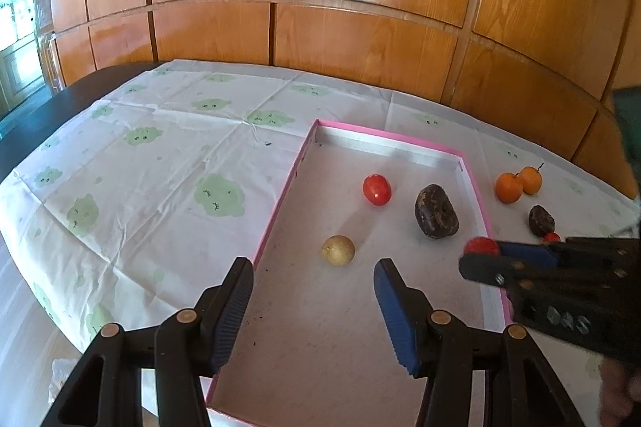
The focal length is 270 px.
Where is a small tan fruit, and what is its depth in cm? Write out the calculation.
Position in the image: (337, 249)
Edges: (326, 240), (351, 260)
Size in pixels = √((351 - 326)² + (260 - 240)²) = 32 px
Real size ≈ 2.4 cm
Distance from the camera = focal length · real size / size in pixels = 270 · 2.4 / 32 = 20.2 cm
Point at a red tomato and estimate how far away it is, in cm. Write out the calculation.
Position in the image: (377, 189)
Edges: (366, 178), (388, 201)
Size in pixels = √((388 - 366)² + (201 - 178)²) = 32 px
Real size ≈ 3.0 cm
Distance from the camera = focal length · real size / size in pixels = 270 · 3.0 / 32 = 25.3 cm
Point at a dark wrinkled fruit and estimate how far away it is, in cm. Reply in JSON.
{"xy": [436, 217], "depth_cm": 21.3}
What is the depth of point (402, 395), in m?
0.134
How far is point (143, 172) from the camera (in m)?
0.274
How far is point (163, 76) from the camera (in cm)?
50.0
